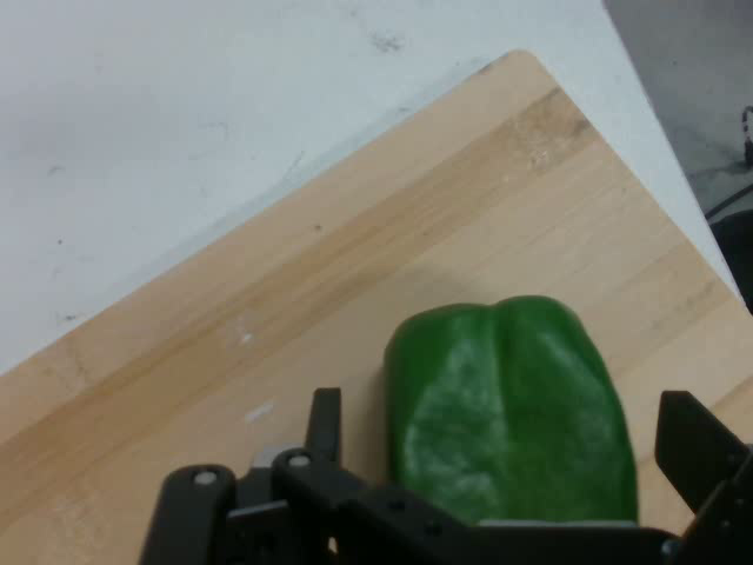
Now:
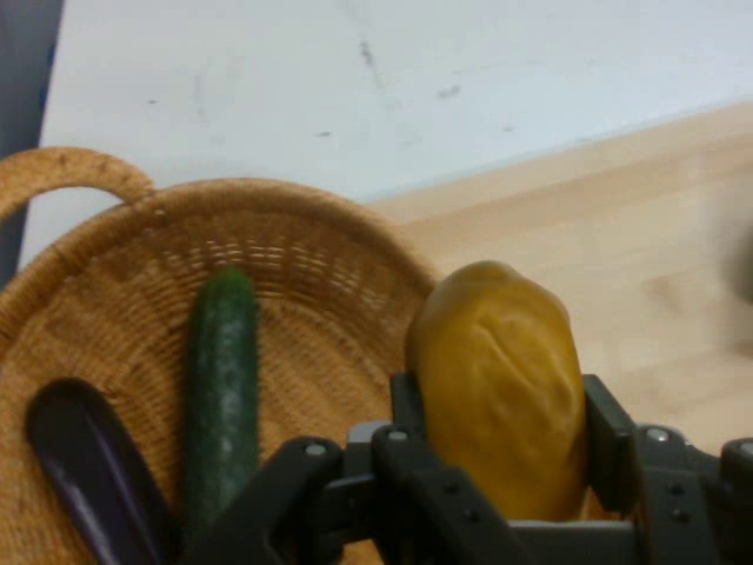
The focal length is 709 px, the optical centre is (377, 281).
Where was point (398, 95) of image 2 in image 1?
out of view
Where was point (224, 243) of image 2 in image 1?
out of view
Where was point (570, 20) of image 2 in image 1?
[9, 117]
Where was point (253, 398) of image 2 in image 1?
out of view
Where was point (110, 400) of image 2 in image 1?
out of view
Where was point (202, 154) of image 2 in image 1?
out of view
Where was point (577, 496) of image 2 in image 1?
moved
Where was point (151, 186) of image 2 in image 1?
out of view
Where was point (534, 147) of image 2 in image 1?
out of view
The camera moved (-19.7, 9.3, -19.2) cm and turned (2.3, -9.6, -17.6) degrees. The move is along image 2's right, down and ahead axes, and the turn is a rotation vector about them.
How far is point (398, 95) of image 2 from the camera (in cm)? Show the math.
In image 1: out of view, so can't triangulate
Depth ~ 47.0 cm
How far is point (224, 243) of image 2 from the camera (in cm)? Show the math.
In image 1: out of view, so can't triangulate
Depth ~ 39.5 cm
